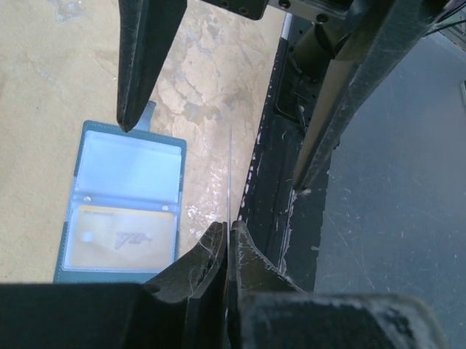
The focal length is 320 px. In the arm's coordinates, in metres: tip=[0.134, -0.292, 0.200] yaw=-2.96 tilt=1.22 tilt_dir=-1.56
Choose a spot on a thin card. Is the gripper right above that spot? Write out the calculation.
Thin card: pixel (229, 179)
Where the gripper would land: (157, 261)
Error right in the picture: about 0.073 m
Error up in the picture: about 0.095 m
Picture right, in the arm's axes = (cos(yaw), sin(yaw)) = (cos(-2.96), sin(-2.96)) = (-0.984, -0.181)
Picture up, in the arm's axes = (-sin(yaw), cos(yaw)) = (0.181, -0.984)
Move = error right * picture right + error up * picture up = 0.073 * (-0.984, -0.181) + 0.095 * (0.181, -0.984) = (-0.055, -0.107) m
Target = tip + move = (0.134, -0.292) + (-0.055, -0.107) = (0.079, -0.399) m
Length of the move = sqrt((-0.055)^2 + (-0.107)^2) = 0.120 m
Lined up (within 0.02 m)? 0.120 >= 0.02, so no
